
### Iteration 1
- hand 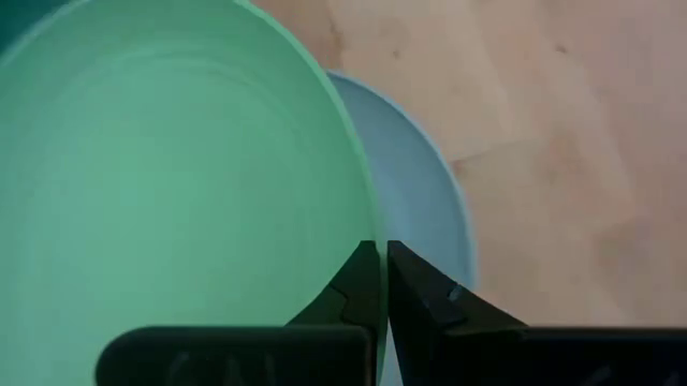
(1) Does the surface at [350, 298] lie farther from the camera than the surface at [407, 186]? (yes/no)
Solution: No.
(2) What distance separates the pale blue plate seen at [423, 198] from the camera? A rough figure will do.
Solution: 20cm.
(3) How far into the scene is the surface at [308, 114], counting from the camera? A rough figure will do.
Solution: 12cm.

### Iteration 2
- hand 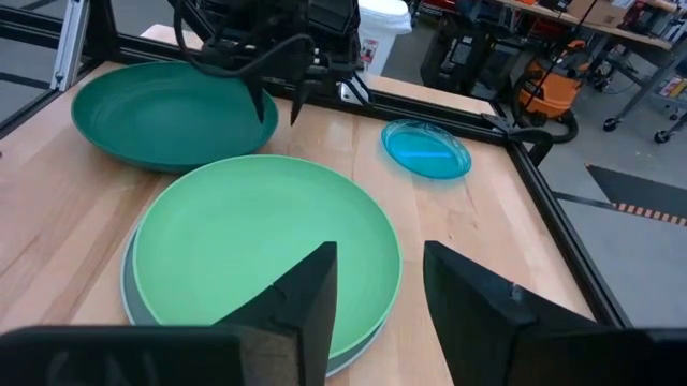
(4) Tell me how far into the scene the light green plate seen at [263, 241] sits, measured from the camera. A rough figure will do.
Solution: 37cm.
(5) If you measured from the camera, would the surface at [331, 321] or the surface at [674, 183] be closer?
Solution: The surface at [331, 321].
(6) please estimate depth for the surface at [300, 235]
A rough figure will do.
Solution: 39cm.

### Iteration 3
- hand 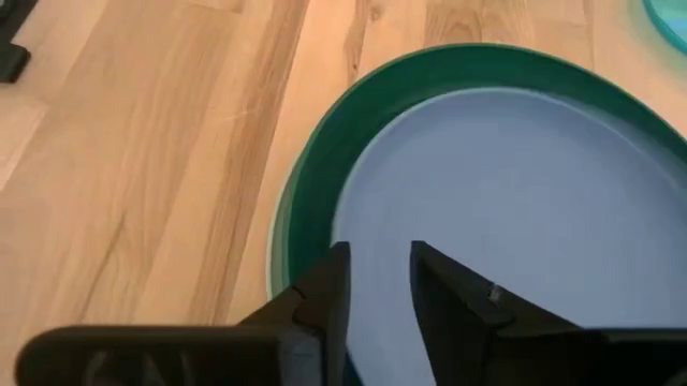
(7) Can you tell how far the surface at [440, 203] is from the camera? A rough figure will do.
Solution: 21cm.
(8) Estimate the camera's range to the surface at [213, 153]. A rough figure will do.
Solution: 22cm.
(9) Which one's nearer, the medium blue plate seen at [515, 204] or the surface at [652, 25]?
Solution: The medium blue plate seen at [515, 204].
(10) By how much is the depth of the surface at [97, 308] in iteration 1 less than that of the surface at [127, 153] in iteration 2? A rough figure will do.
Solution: 27cm.
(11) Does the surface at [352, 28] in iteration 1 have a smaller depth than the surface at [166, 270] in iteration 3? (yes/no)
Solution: No.
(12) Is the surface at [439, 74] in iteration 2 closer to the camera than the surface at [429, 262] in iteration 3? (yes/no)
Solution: No.
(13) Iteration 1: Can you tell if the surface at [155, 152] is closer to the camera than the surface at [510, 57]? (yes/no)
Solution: Yes.
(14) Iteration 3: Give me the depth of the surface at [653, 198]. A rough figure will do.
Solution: 21cm.
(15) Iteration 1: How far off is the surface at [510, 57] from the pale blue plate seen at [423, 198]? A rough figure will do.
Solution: 11cm.
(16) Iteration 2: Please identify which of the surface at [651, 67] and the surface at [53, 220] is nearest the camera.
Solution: The surface at [53, 220].
